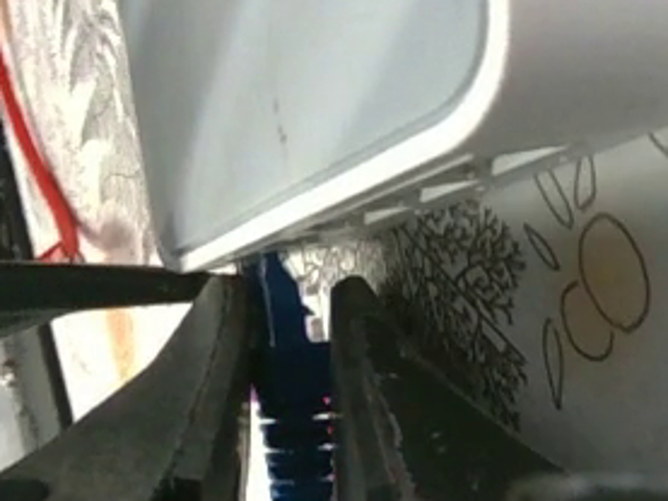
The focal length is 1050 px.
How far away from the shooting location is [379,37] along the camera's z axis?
0.084 m

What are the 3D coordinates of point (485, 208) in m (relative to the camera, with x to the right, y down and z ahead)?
(0.017, -0.005, 0.120)

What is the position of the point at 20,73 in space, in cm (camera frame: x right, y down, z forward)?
(-12.2, -6.9, 39.6)

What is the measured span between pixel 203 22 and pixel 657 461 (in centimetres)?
7.1

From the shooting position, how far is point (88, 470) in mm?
79

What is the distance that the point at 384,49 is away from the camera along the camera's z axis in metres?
0.083

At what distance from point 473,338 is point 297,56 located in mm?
46

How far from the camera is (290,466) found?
0.456ft

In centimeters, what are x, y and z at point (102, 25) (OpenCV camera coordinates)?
(-6.1, -5.9, 26.8)

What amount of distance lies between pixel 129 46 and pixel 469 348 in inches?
2.81

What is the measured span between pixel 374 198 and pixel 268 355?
4.6cm

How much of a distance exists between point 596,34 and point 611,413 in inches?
1.88

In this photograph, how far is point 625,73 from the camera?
0.075 metres

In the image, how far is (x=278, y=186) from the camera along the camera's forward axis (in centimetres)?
10.9

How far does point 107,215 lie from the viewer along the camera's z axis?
0.982ft

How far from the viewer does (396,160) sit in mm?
84

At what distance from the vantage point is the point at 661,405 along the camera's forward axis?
10.0cm
